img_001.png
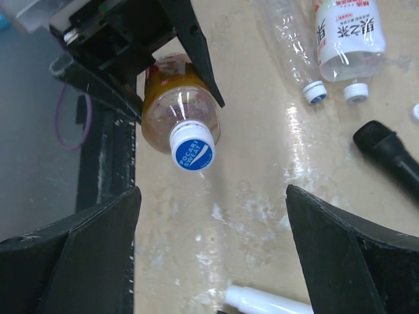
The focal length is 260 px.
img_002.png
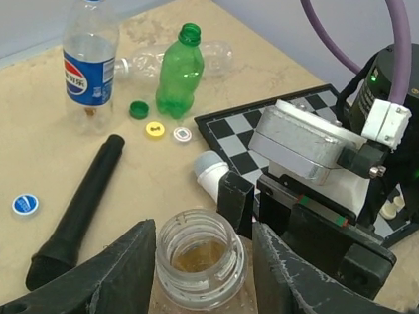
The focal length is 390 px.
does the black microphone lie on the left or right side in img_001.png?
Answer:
right
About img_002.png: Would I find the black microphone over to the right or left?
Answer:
left
